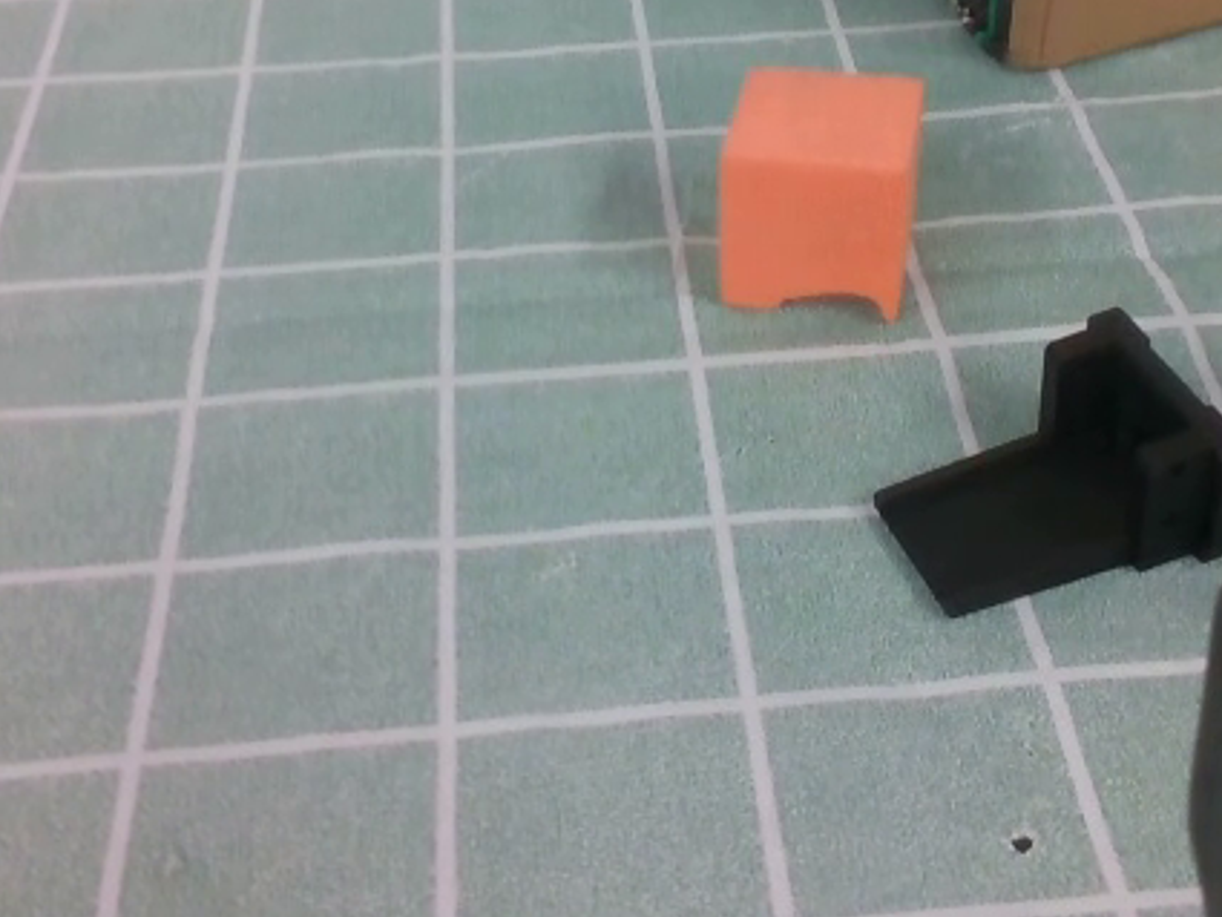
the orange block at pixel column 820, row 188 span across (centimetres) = 4
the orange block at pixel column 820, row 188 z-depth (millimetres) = 330
